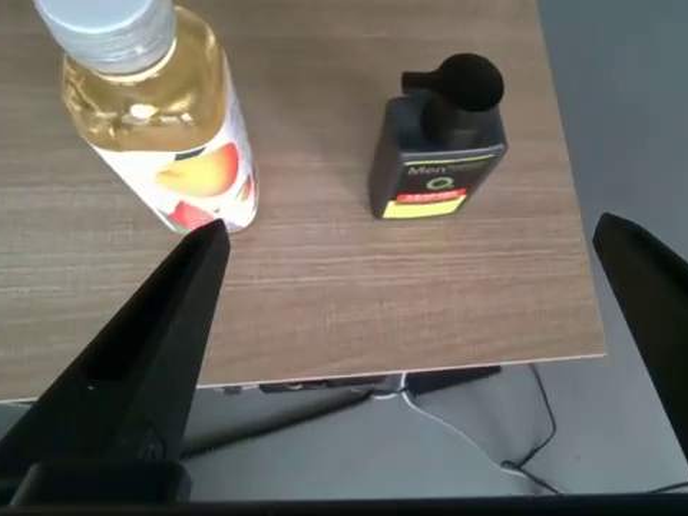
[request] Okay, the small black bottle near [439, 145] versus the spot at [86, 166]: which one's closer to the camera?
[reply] The small black bottle near [439, 145].
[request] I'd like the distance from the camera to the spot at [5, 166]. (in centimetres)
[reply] 32.7 centimetres.
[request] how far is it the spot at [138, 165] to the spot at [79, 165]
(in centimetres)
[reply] 14.5 centimetres.
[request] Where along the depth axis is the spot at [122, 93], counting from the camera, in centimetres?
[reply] 19.1 centimetres.
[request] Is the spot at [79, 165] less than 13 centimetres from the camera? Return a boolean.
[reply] False
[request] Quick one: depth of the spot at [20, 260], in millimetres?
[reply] 314 millimetres.
